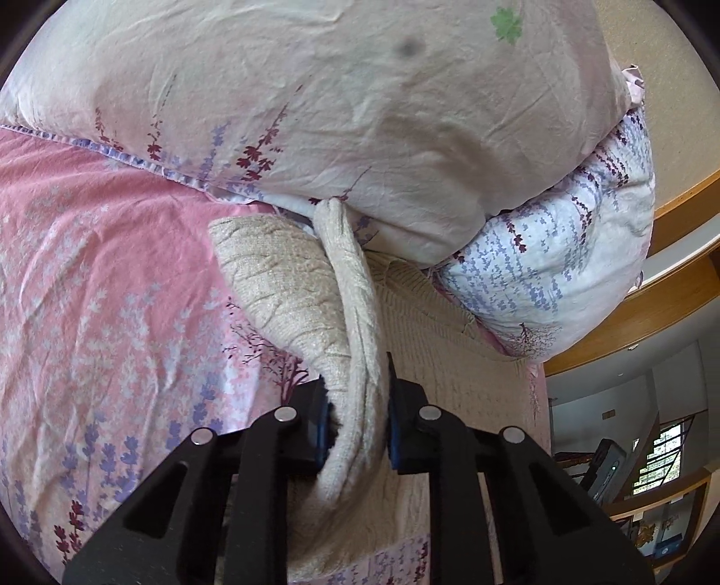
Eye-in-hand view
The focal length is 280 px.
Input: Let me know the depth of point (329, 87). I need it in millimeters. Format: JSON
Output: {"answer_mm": 94}
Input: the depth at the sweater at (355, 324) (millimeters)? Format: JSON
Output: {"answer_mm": 108}
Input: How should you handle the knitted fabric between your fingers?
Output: Grip it gently and lift it slowly so the knit doesn't snag or stretch.
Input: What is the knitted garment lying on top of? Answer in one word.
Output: Bed
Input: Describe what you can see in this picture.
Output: A black two-fingered gripper is holding part of a cream knitted garment on a bed with pink floral bedding and pillows, with part of a room visible at the right.
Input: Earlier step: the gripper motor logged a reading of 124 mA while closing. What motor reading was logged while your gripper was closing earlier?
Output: 124 mA
